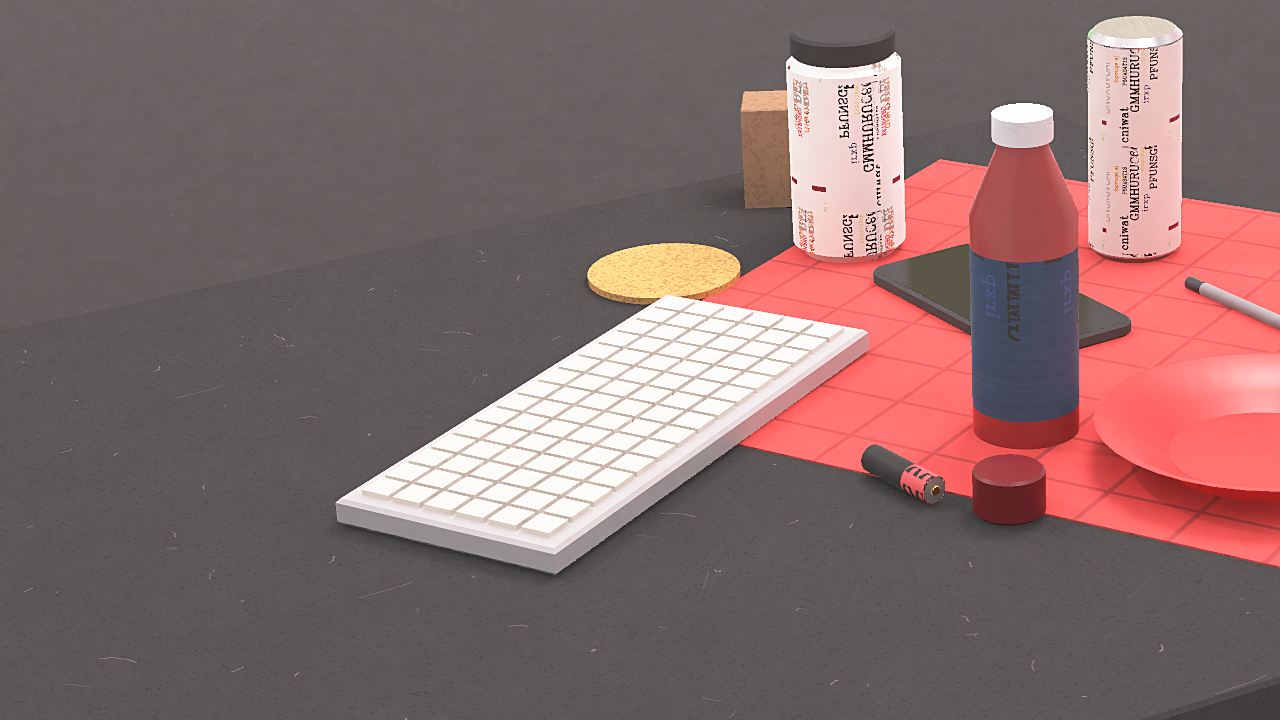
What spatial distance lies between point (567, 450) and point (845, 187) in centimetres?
32.1

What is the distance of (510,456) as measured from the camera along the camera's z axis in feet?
4.997

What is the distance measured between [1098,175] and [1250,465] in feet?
1.003

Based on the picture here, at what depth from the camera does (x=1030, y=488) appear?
1449 millimetres

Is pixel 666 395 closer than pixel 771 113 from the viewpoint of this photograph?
Yes

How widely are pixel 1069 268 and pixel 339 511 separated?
0.377 metres

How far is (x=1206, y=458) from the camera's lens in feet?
4.932

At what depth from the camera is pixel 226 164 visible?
192.44 inches

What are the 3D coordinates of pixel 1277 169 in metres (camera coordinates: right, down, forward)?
(0.950, -0.284, 4.571)

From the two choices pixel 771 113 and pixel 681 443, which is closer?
pixel 681 443

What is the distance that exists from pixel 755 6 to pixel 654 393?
4019 millimetres

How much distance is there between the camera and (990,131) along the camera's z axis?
2.001m

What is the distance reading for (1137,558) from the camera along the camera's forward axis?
1.418 metres

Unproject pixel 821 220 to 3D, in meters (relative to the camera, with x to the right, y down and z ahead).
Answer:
(0.105, -0.081, 1.780)

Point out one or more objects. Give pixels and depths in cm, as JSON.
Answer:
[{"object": "cylinder", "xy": [1009, 489], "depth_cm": 144.7}, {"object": "battery", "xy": [903, 474], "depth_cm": 149.0}]

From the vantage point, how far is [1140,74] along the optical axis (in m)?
1.716

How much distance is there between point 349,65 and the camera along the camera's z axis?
535.5 cm

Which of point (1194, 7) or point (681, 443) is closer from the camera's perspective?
point (681, 443)
